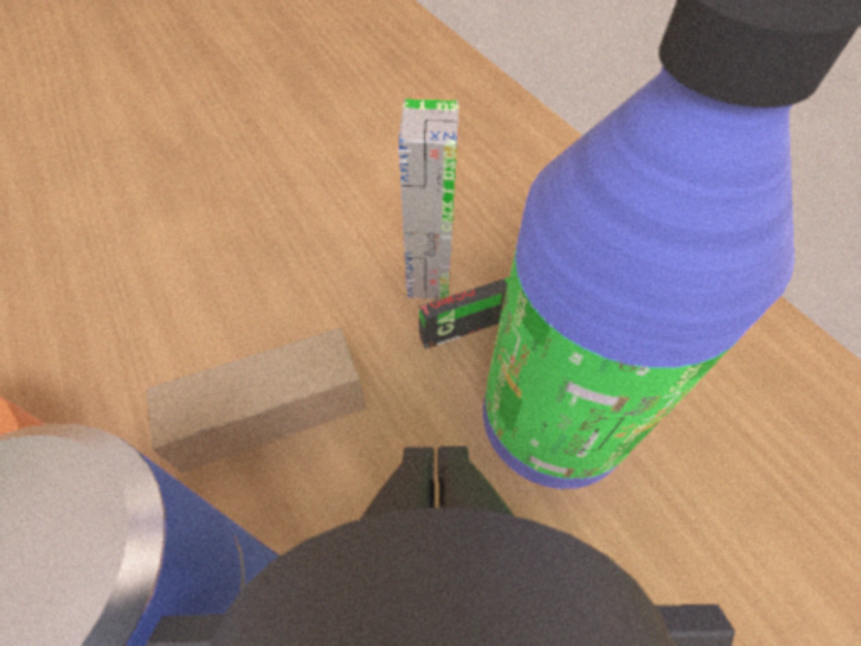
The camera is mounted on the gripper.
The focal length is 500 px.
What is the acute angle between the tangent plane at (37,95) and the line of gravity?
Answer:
90°
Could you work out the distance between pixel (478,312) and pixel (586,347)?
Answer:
4.7 in
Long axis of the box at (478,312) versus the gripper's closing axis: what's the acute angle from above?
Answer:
21°
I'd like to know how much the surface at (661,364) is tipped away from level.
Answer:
89°
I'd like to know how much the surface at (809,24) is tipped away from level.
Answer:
1°
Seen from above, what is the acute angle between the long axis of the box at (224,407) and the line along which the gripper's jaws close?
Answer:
21°
